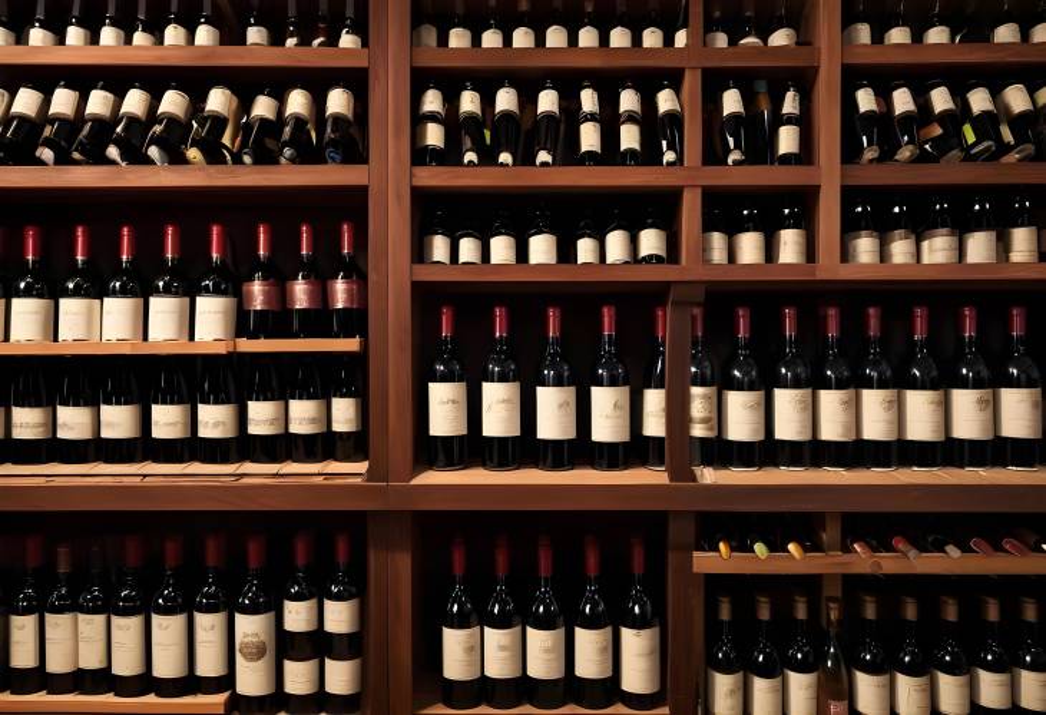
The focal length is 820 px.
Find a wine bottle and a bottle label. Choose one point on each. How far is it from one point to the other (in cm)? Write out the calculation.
Wine bottle: pixel (447, 400), depth ≈ 148.0 cm
Bottle label: pixel (255, 654), depth ≈ 144.4 cm
Offset in the image plane ≈ 55.4 cm
Depth offset = 148.0 − 144.4 = 3.6 cm
Straight-line distance = √(offset in the image plane² + depth offset²) = √(55.4² + 3.6²) = 55.5 cm
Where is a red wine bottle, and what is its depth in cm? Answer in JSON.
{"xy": [502, 638], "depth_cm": 146.5}
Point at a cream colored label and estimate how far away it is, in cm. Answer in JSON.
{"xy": [169, 645], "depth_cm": 144.5}
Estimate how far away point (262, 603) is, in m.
1.476
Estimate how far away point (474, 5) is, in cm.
155.2
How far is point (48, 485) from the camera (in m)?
1.417
